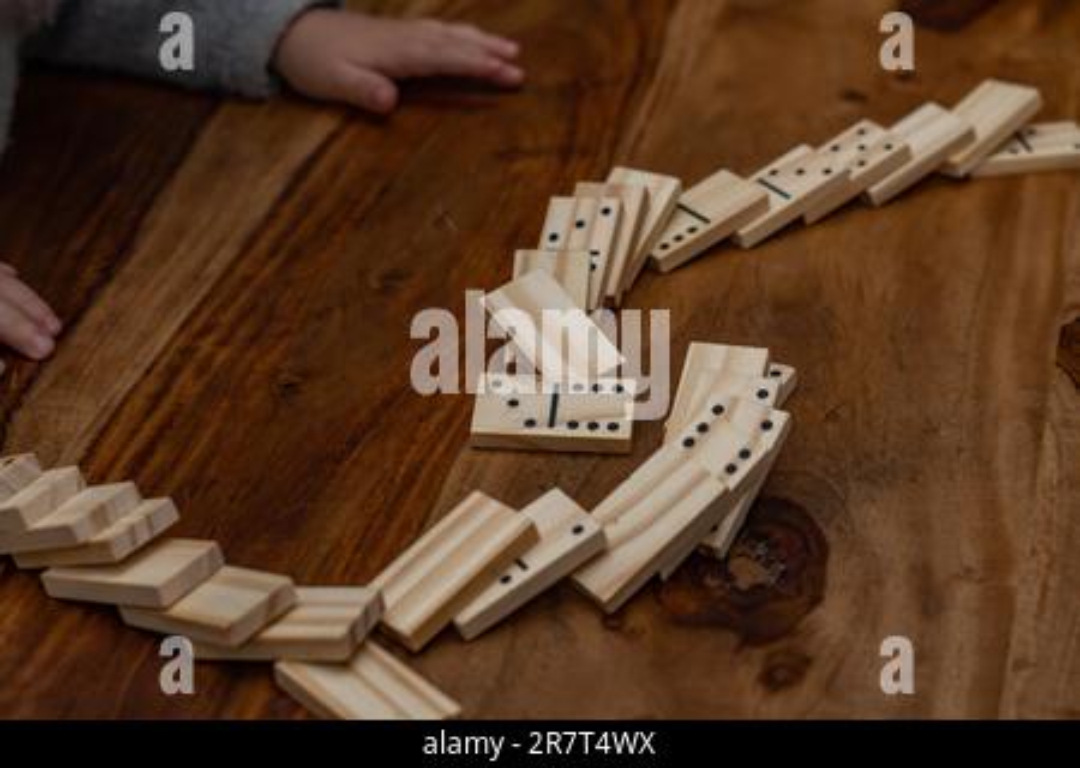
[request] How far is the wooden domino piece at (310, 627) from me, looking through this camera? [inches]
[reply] The camera is 24.6 in from the wooden domino piece at (310, 627).
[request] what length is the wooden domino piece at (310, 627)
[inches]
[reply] Probably 2.0 in.
